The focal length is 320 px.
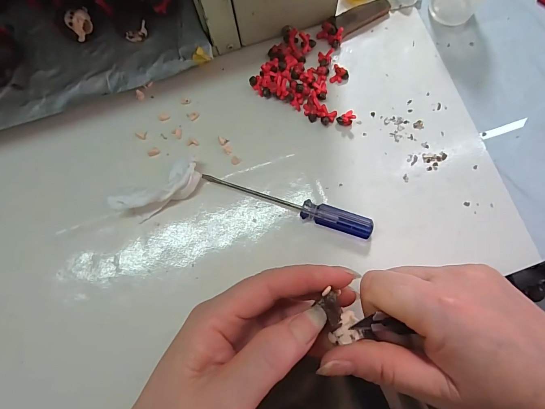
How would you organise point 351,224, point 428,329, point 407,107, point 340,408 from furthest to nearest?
point 340,408
point 407,107
point 351,224
point 428,329

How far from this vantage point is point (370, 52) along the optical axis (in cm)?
26.0

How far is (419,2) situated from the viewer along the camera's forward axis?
0.264m

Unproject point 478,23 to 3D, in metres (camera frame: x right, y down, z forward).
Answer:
(0.171, -0.150, 0.258)

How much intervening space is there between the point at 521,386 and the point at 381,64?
229 mm

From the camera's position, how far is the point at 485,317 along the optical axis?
0.143m

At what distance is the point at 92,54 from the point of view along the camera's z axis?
0.852ft

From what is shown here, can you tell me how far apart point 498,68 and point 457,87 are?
0.125 feet

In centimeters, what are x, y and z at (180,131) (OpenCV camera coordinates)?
(-7.1, -5.6, 25.6)

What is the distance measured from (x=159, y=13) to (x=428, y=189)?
24.1 cm

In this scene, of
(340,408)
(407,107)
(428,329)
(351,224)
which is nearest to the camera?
(428,329)

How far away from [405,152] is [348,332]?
14.5 centimetres

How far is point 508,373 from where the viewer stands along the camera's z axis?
0.136 m

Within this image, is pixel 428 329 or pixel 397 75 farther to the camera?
pixel 397 75

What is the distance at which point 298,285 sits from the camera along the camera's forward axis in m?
0.170

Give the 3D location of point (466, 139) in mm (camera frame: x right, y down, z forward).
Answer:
(149, -50, 240)

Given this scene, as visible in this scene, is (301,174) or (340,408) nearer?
(301,174)

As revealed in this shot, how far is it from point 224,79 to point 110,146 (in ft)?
0.339

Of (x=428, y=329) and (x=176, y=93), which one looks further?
(x=176, y=93)

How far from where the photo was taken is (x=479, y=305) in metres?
0.146

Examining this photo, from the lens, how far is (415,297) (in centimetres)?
15.5

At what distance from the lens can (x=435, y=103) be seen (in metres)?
0.248

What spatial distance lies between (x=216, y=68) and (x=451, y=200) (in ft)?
0.693
